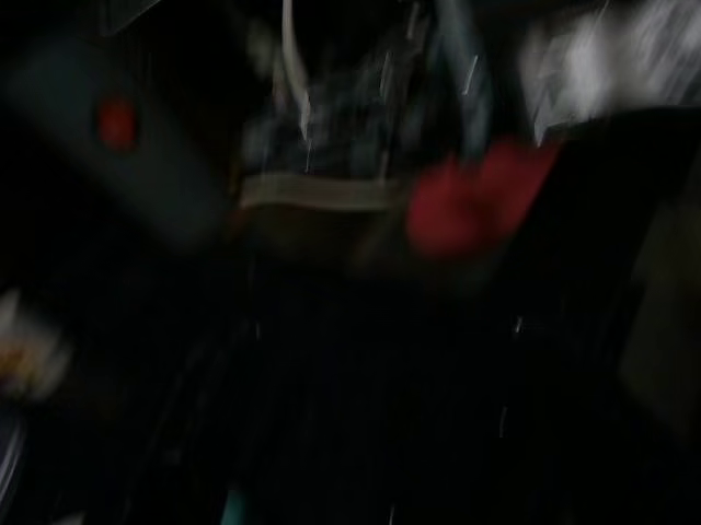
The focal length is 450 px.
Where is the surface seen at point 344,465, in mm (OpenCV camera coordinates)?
(-5, 119, 255)

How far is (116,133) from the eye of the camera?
43.9cm

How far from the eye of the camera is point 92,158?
1.448 ft

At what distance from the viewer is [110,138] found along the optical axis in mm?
438

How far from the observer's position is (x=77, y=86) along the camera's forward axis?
413 millimetres

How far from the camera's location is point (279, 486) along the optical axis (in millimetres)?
266

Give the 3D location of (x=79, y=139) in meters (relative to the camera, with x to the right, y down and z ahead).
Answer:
(-0.264, -0.115, 0.430)

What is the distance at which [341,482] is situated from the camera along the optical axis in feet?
0.819

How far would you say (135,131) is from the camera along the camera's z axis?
448mm

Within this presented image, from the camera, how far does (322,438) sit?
27.4 centimetres

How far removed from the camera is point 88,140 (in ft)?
1.419
